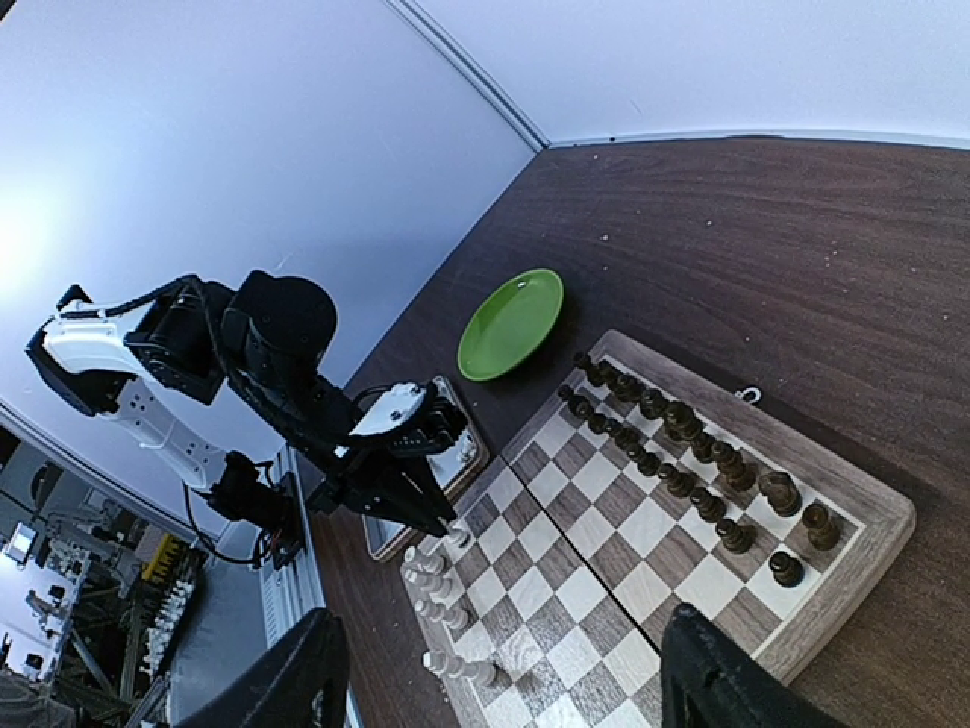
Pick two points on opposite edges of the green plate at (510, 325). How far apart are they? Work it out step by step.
Actual size ~ 15.1 cm
Opposite edges: (462, 373), (559, 276)
Size in the image = sqrt((559 - 462)**2 + (373 - 276)**2) = 137 px
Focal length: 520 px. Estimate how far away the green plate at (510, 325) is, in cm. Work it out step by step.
Distance = focal length * actual size / size in the image = 520 * 15.1 / 137 = 57.3 cm
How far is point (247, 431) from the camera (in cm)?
86.6
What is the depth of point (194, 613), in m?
0.787
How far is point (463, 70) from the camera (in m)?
0.825
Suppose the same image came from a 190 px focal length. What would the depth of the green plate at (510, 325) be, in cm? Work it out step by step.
Distance = focal length * actual size / size in the image = 190 * 15.1 / 137 = 20.9 cm
